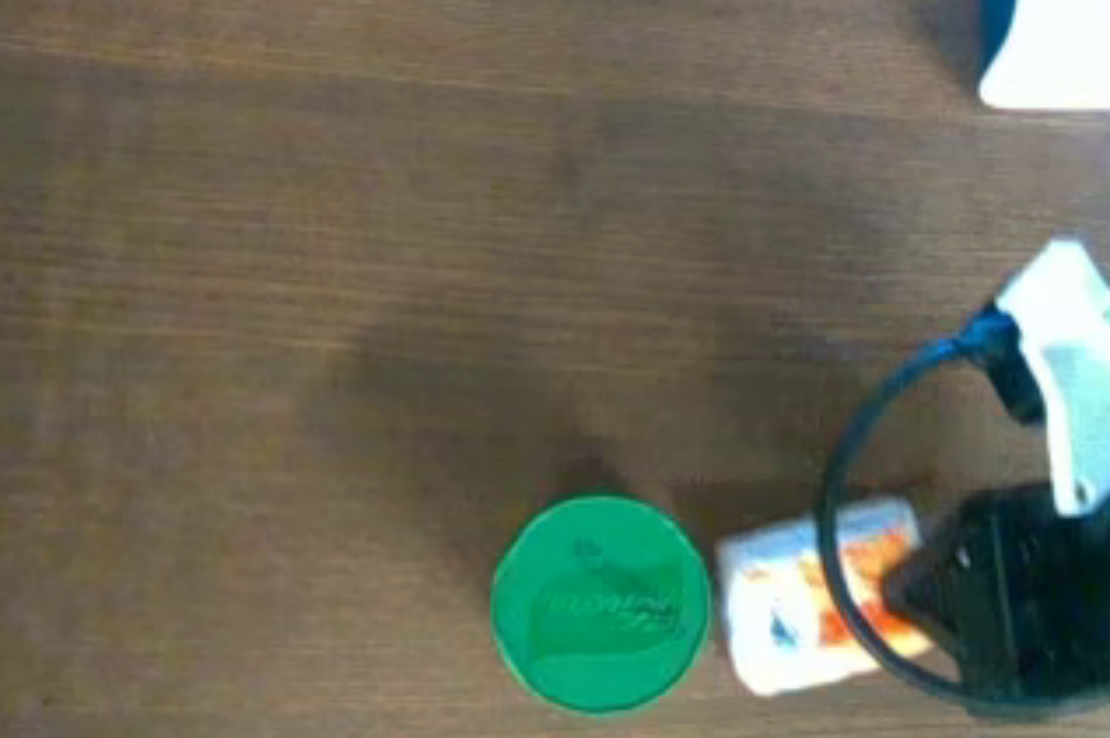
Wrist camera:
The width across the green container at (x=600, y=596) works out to 65 millimetres.
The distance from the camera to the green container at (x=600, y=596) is 340 millimetres.
